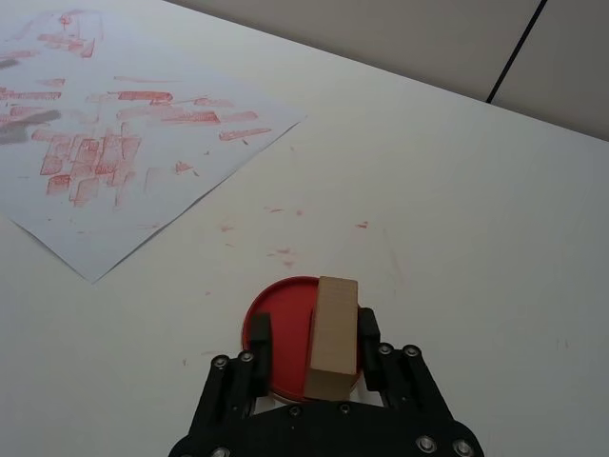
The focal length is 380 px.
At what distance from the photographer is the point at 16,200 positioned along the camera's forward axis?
23.5cm

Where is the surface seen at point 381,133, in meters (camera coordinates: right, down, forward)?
(0.067, -0.082, 0.323)

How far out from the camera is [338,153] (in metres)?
0.30

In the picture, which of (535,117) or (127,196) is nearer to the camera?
(127,196)

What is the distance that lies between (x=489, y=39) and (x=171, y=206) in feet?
1.04

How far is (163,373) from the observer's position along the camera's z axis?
0.18m

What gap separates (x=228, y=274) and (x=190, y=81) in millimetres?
204

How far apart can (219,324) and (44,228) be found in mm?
125

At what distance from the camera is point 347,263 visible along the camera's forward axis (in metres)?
0.24

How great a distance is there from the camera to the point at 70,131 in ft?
0.91

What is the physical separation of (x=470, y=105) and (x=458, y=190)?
0.396 feet

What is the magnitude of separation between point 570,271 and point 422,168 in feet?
0.41

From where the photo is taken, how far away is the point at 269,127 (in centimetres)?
31.1

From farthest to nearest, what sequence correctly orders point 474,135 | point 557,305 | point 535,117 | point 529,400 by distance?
1. point 535,117
2. point 474,135
3. point 557,305
4. point 529,400

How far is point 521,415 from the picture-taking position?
0.628 feet

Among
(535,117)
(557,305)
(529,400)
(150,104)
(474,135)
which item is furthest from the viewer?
(535,117)

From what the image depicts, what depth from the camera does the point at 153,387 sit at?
179mm

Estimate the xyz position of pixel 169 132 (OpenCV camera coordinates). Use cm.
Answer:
(-10.4, -7.5, 29.1)

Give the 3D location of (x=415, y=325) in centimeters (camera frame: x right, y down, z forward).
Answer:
(6.5, 5.6, 21.6)

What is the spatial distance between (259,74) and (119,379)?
11.20 inches

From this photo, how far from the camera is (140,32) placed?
1.224 ft

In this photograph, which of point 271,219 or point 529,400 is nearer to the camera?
point 529,400
